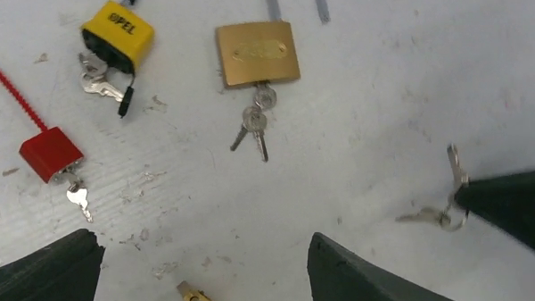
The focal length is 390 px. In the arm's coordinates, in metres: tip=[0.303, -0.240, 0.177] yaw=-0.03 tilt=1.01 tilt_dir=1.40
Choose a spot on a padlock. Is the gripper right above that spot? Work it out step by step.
Padlock: at (256, 44)
Going straight down, the gripper lands at: (164, 236)
Error right in the image ≈ 0.071 m
Error up in the image ≈ 0.160 m
Image right, in the arm's axes = (cos(yaw), sin(yaw)) = (cos(-0.03), sin(-0.03)) = (1.000, -0.030)
Image up, in the arm's axes = (-sin(yaw), cos(yaw)) = (0.030, 1.000)
Move = error right · image right + error up · image up = 0.071 · (1.000, -0.030) + 0.160 · (0.030, 1.000) = (0.076, 0.158) m
New position = tip + move = (0.303, -0.240) + (0.076, 0.158) = (0.379, -0.082) m
Length of the move = √(0.076² + 0.158²) = 0.175 m
Lined up (within 0.02 m)? 0.175 ≥ 0.02, so no
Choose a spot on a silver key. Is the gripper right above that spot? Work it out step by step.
Silver key: at (78, 191)
Going straight down, the gripper lands at: (164, 236)
Error right in the image ≈ -0.068 m
Error up in the image ≈ 0.034 m
Image right, in the arm's axes = (cos(yaw), sin(yaw)) = (cos(-0.03), sin(-0.03)) = (1.000, -0.030)
Image up, in the arm's axes = (-sin(yaw), cos(yaw)) = (0.030, 1.000)
Move = error right · image right + error up · image up = -0.068 · (1.000, -0.030) + 0.034 · (0.030, 1.000) = (-0.067, 0.036) m
New position = tip + move = (0.303, -0.240) + (-0.067, 0.036) = (0.236, -0.204) m
Length of the move = √((-0.067)² + 0.036²) = 0.076 m
Lined up (within 0.02 m)? 0.076 ≥ 0.02, so no
